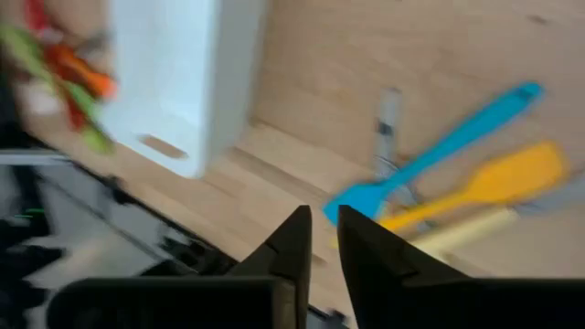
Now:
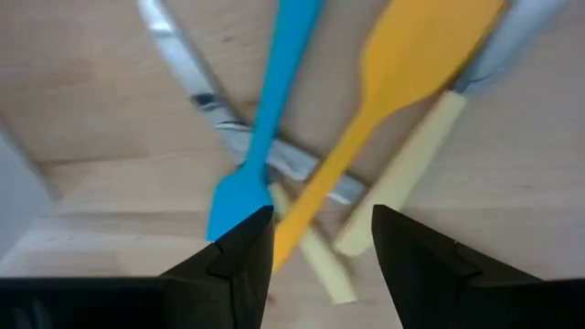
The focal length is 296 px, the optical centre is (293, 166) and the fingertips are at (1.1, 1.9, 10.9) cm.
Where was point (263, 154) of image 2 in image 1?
[393, 185]
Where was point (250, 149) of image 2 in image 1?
[388, 179]
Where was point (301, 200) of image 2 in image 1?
[396, 217]
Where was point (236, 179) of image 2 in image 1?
[366, 189]
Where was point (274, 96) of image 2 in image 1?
[426, 162]
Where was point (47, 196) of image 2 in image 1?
[238, 135]
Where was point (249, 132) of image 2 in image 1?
[394, 170]
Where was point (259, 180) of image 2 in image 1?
[380, 196]
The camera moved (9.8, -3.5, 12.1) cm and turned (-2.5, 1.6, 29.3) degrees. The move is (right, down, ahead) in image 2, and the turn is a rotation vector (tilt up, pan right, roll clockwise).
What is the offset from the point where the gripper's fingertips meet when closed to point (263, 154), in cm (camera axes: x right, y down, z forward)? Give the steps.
In image 1: (393, 185)
Lens distortion: small
With the camera's turn undone = (393, 185) rotated by (2.5, -1.6, -29.3) degrees = (378, 124)
Shift in x = 378 - 263 = 115 px
Pixels from centre = 378 - 293 = 85 px
Depth = (focal length · move right - pixels from centre · move ahead) / shift = (296 · 9.8 - 85 · 12.1) / 115 = (2900.8 - 1028.5) / 115 = 1872.3 / 115 = 16.3 cm
Right of the camera = (x - centre x) · depth / focal length = (263 - 293) · 16.3 / 296 = -1.7 cm
Down from the camera = (y - centre y) · depth / focal length = (154 - 166) · 16.3 / 296 = -0.7 cm
From the fingertips = (right, down, depth) - fingertips = (-1.7, -0.7, 16.3) - (1.1, 1.9, 10.9) = (-2.8, -2.6, 5.4) cm
If I closed now, would that point be between the fingertips? no
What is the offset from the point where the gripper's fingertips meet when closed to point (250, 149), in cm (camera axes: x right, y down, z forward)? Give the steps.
In image 1: (388, 179)
Lens distortion: small
With the camera's turn undone = (388, 179) rotated by (2.5, -1.6, -29.3) degrees = (371, 121)
Shift in x = 371 - 250 = 121 px
Pixels from centre = 371 - 293 = 78 px
Depth = (focal length · move right - pixels from centre · move ahead) / shift = (296 · 9.8 - 78 · 12.1) / 121 = (2900.8 - 943.8) / 121 = 1957 / 121 = 16.2 cm
Right of the camera = (x - centre x) · depth / focal length = (250 - 293) · 16.2 / 296 = -2.4 cm
Down from the camera = (y - centre y) · depth / focal length = (149 - 166) · 16.2 / 296 = -0.9 cm
From the fingertips = (right, down, depth) - fingertips = (-2.4, -0.9, 16.2) - (1.1, 1.9, 10.9) = (-3.5, -2.8, 5.3) cm
If I closed now, would that point be between the fingertips? no
